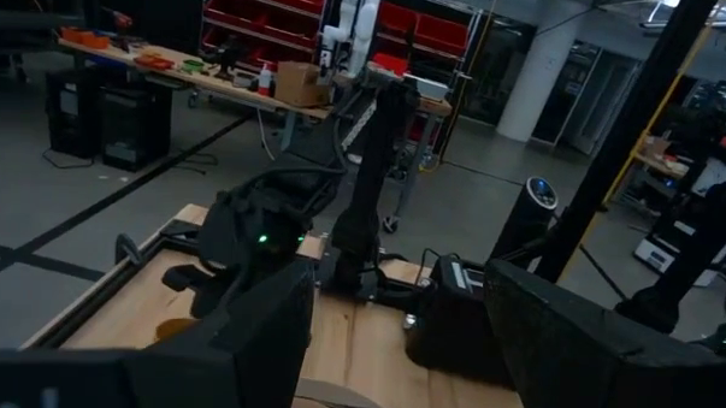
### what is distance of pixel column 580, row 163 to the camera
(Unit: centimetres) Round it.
584 cm

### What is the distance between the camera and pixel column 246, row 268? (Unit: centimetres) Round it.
39 cm

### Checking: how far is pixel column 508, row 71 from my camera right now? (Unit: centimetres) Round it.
567 cm

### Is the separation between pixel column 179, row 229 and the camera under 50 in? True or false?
true

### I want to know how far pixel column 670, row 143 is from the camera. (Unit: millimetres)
4956 mm

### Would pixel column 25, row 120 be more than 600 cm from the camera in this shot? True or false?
false

